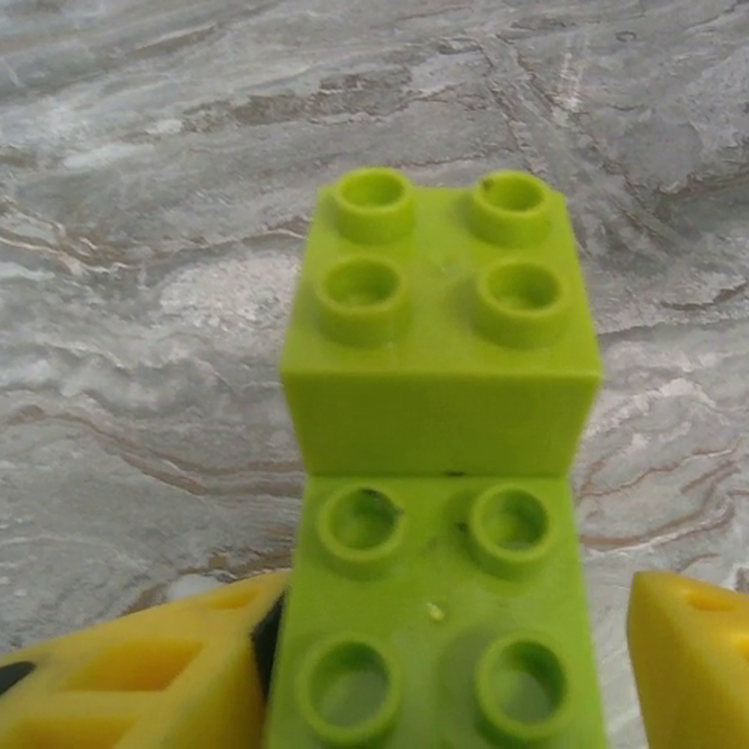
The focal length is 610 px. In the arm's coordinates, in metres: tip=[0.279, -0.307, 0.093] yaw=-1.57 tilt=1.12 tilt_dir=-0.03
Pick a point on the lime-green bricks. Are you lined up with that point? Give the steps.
Lime-green bricks: at (440, 334)
Spot straight below the gripper: (468, 605)
Error right in the picture ≈ -0.005 m
Error up in the picture ≈ 0.011 m
Picture right, in the arm's axes = (cos(yaw), sin(yaw)) = (cos(-1.57), sin(-1.57)) = (0.001, -1.000)
Picture up, in the arm's axes = (-sin(yaw), cos(yaw)) = (1.000, 0.001)
Move = error right * picture right + error up * picture up = -0.005 * (0.001, -1.000) + 0.011 * (1.000, 0.001) = (0.011, 0.005) m
Goal = tip + move = (0.279, -0.307) + (0.011, 0.005) = (0.290, -0.302) m
Distance to move = sqrt(0.011^2 + 0.005^2) = 0.012 m
Lined up (within 0.02 m)? 0.012 < 0.02, so yes
